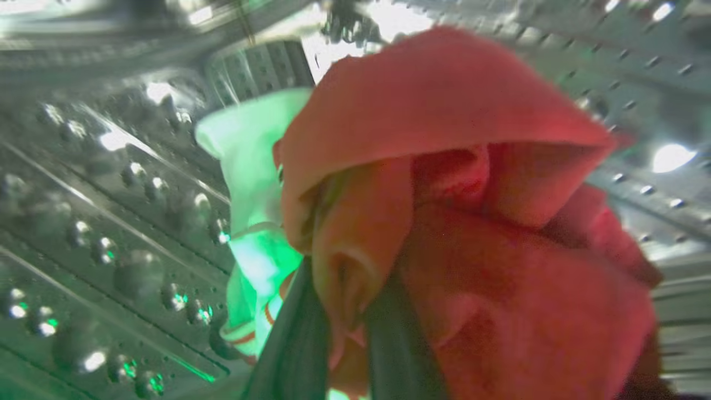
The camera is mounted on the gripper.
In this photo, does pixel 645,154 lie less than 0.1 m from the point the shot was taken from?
no
